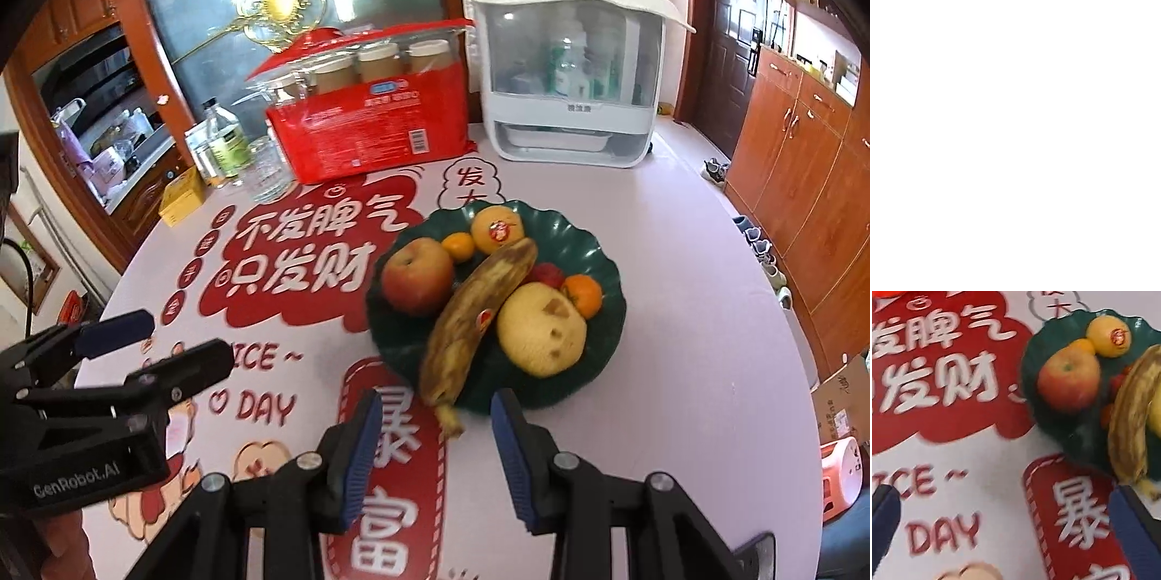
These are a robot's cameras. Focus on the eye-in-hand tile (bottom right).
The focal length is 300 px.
From the camera's viewpoint, the closer of the dark green scalloped plate at 1038,352 and the red-yellow apple at 1069,381 is the red-yellow apple.
Seen from the camera, the stickered orange fruit at 1110,335 lies at a depth of 32.9 cm.
Measured across, the red-yellow apple at 1069,381 comes to 6.8 cm.
